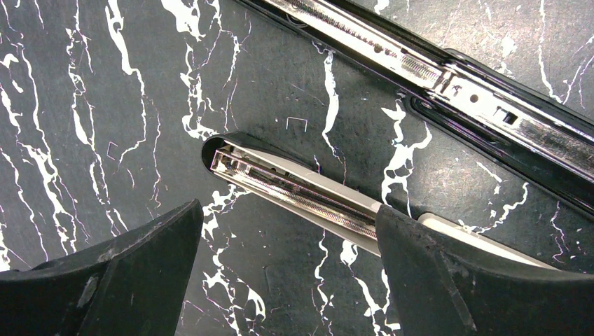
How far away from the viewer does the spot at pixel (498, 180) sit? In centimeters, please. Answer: 17.0 centimeters
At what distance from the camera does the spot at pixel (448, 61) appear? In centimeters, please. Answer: 13.9 centimeters
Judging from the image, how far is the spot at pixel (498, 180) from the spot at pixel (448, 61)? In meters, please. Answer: 0.078 meters
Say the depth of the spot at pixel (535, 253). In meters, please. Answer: 0.175 meters
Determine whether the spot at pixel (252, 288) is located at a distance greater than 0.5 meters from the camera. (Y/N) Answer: N
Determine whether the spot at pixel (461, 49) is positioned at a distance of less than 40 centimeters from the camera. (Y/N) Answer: Y
